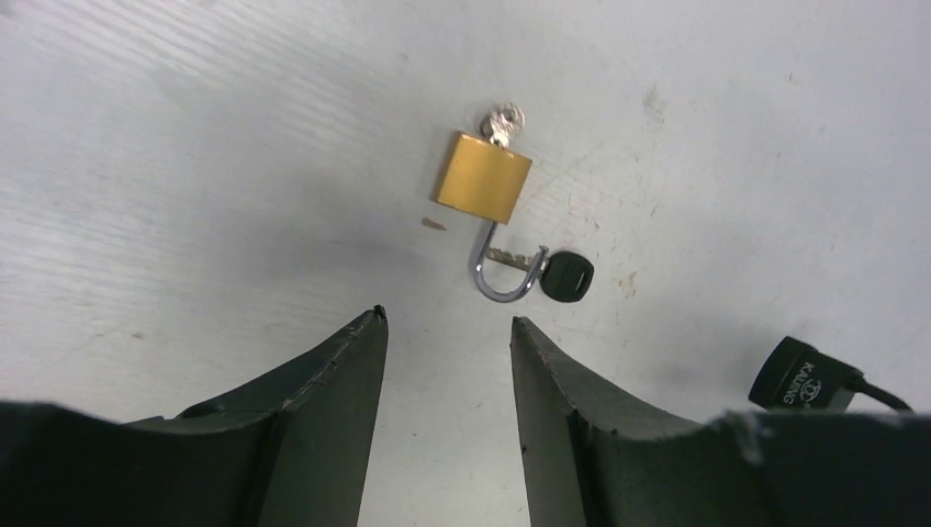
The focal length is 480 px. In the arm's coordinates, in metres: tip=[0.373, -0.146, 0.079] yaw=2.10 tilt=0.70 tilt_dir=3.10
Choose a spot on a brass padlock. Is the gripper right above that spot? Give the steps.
Brass padlock: pixel (486, 170)
Spot straight below the gripper: (388, 263)
Offset right in the image ≈ 0.041 m
Offset up in the image ≈ 0.041 m
Image right, in the arm's axes = (cos(yaw), sin(yaw)) = (cos(2.10), sin(2.10)) = (-0.505, 0.863)
Image up, in the arm's axes = (-sin(yaw), cos(yaw)) = (-0.863, -0.505)
Move = offset right · image right + offset up · image up = 0.041 · (-0.505, 0.863) + 0.041 · (-0.863, -0.505) = (-0.056, 0.015) m
Target = tip + move = (0.373, -0.146) + (-0.056, 0.015) = (0.317, -0.131) m
Length of the move = √((-0.056)² + 0.015²) = 0.058 m
Lined up (within 0.02 m)? 0.058 ≥ 0.02, so no
